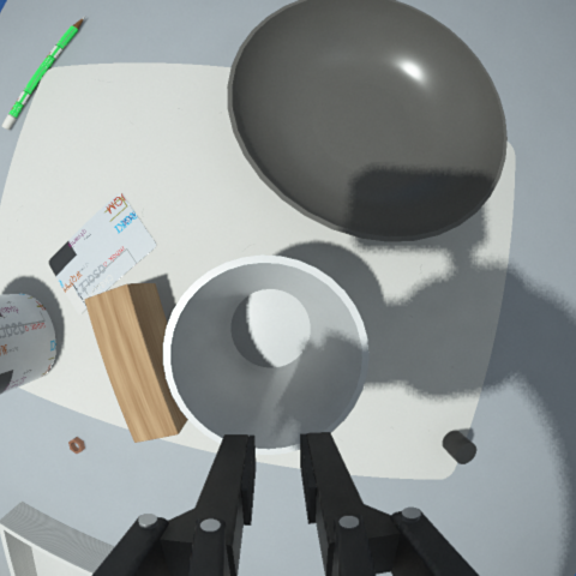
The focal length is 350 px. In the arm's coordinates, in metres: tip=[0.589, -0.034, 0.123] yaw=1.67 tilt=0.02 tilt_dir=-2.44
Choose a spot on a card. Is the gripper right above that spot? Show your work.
Card: pixel (101, 252)
Where the gripper would land: (278, 383)
Offset right in the picture ≈ -0.133 m
Offset up in the picture ≈ 0.088 m
Picture right, in the arm's axes = (cos(yaw), sin(yaw)) = (cos(1.67), sin(1.67)) = (-0.099, 0.995)
Picture up, in the arm's axes = (-sin(yaw), cos(yaw)) = (-0.995, -0.099)
Move = offset right × picture right + offset up × picture up = -0.133 × (-0.099, 0.995) + 0.088 × (-0.995, -0.099) = (-0.074, -0.141) m
Goal = tip + move = (0.589, -0.034) + (-0.074, -0.141) = (0.515, -0.175) m
Distance to move = √((-0.074)² + (-0.141)²) = 0.159 m
Lined up (within 0.02 m)? 0.159 ≥ 0.02, so no
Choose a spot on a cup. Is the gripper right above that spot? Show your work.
Cup: pixel (265, 352)
Where the gripper would land: (278, 383)
Offset right in the picture ≈ -0.009 m
Offset up in the picture ≈ 0.014 m
Picture right, in the arm's axes = (cos(yaw), sin(yaw)) = (cos(1.67), sin(1.67)) = (-0.099, 0.995)
Picture up, in the arm's axes = (-sin(yaw), cos(yaw)) = (-0.995, -0.099)
Move = offset right × picture right + offset up × picture up = -0.009 × (-0.099, 0.995) + 0.014 × (-0.995, -0.099) = (-0.013, -0.010) m
Goal = tip + move = (0.589, -0.034) + (-0.013, -0.010) = (0.576, -0.044) m
Distance to move = √((-0.013)² + (-0.010)²) = 0.016 m
Lined up (within 0.02 m)? 0.016 < 0.02, so yes
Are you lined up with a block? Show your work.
Block: pixel (136, 358)
Where the gripper would land: (278, 383)
Offset right in the picture ≈ -0.084 m
Offset up in the picture ≈ 0.019 m
Picture right, in the arm's axes = (cos(yaw), sin(yaw)) = (cos(1.67), sin(1.67)) = (-0.099, 0.995)
Picture up, in the arm's axes = (-sin(yaw), cos(yaw)) = (-0.995, -0.099)
Move = offset right × picture right + offset up × picture up = -0.084 × (-0.099, 0.995) + 0.019 × (-0.995, -0.099) = (-0.011, -0.085) m
Goal = tip + move = (0.589, -0.034) + (-0.011, -0.085) = (0.578, -0.119) m
Distance to move = √((-0.011)² + (-0.085)²) = 0.086 m
Lined up (within 0.02 m)? 0.086 ≥ 0.02, so no
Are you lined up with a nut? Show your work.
Nut: pixel (73, 445)
Where the gripper would land: (278, 383)
Offset right in the picture ≈ -0.179 m
Offset up in the picture ≈ -0.075 m
Picture right, in the arm's axes = (cos(yaw), sin(yaw)) = (cos(1.67), sin(1.67)) = (-0.099, 0.995)
Picture up, in the arm's axes = (-sin(yaw), cos(yaw)) = (-0.995, -0.099)
Move = offset right × picture right + offset up × picture up = -0.179 × (-0.099, 0.995) + (-0.075) × (-0.995, -0.099) = (0.092, -0.171) m
Goal = tip + move = (0.589, -0.034) + (0.092, -0.171) = (0.681, -0.205) m
Distance to move = √(0.092² + (-0.171)²) = 0.194 m
Lined up (within 0.02 m)? 0.194 ≥ 0.02, so no
